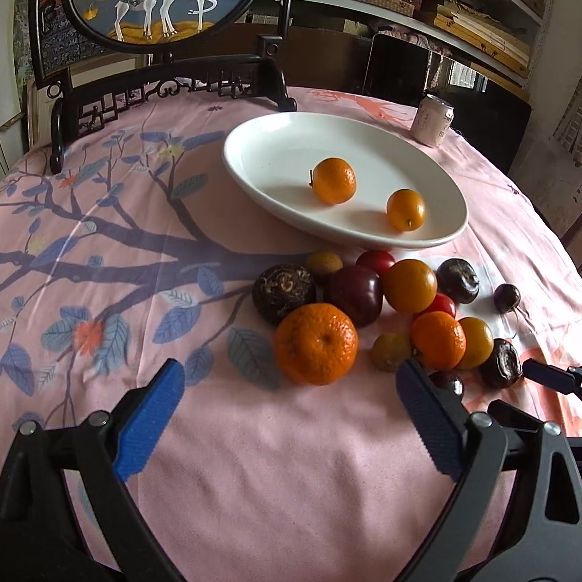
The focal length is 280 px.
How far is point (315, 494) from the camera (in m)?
0.118
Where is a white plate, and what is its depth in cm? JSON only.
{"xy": [270, 142], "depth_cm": 29.7}
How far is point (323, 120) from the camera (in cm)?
33.5
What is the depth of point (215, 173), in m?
0.267
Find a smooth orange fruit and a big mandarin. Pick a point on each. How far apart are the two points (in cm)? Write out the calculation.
Smooth orange fruit: at (404, 210), depth ≈ 21.7 cm
Big mandarin: at (316, 343), depth ≈ 13.9 cm
Offset across the image ≈ 12.3 cm
Depth offset = 21.7 - 13.9 = 7.8 cm
Straight-line distance = √(offset across the image² + depth offset²) = √(12.3² + 7.8²) = 14.6 cm
